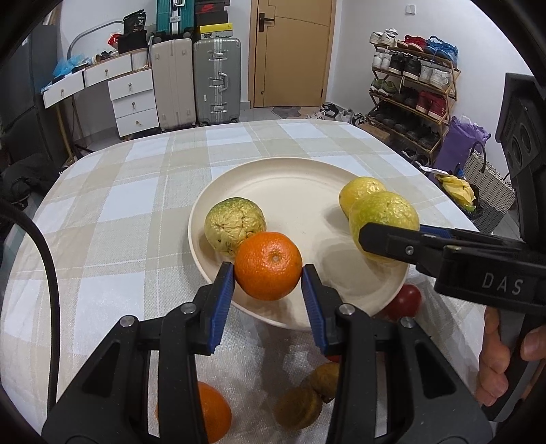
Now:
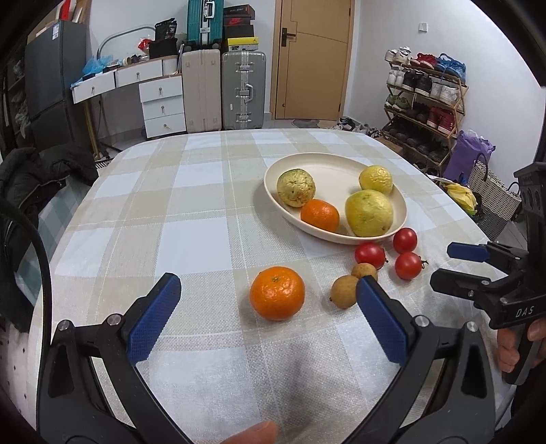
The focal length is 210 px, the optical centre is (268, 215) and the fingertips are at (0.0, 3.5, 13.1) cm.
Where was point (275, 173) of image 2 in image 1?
[213, 198]
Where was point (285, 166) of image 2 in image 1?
[233, 182]
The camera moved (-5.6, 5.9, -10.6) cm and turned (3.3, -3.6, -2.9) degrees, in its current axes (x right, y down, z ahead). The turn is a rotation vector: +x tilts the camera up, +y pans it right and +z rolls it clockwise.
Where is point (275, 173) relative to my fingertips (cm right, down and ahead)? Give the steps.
In image 1: (213, 198)
Lens distortion: small
With the camera's turn undone = (213, 198) rotated by (-3.3, 3.6, 2.9) degrees = (228, 208)
Shift in x = 228 - 275 = -47 px
Pixels from centre = 228 - 268 = -40 px
Depth = (focal length * move right - pixels from centre * move ahead) / shift = (210 * (-5.6) - (-40) * (-10.6)) / (-47) = (-1176 - 424) / (-47) = -1600 / (-47) = 34.0 cm
Right of the camera ~ 1.3 cm
Down from the camera ~ -6.9 cm
From the fingertips = (right, down, depth) - fingertips = (1.3, -6.9, 34.0) - (0.0, 3.5, 13.1) = (1.3, -10.4, 20.9) cm
If I closed now, would that point be between the fingertips? no
